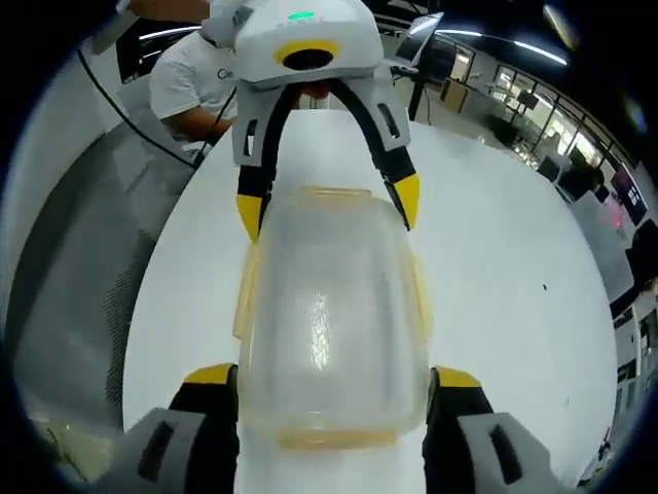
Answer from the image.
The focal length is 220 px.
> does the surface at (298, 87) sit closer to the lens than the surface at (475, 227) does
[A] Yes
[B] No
[A] Yes
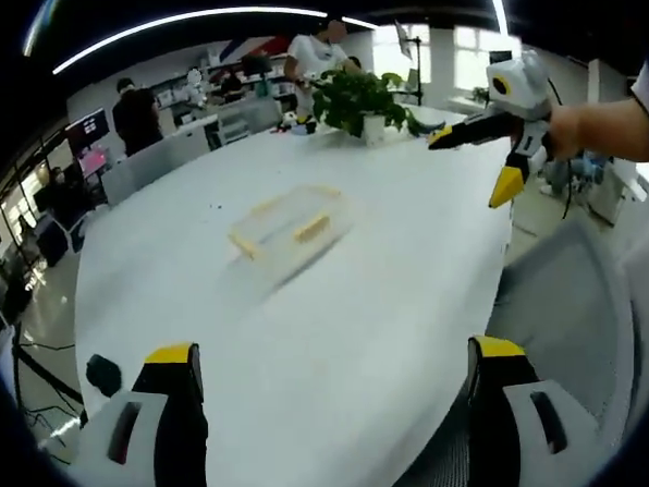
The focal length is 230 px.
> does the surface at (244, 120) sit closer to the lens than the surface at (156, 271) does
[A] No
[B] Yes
[A] No
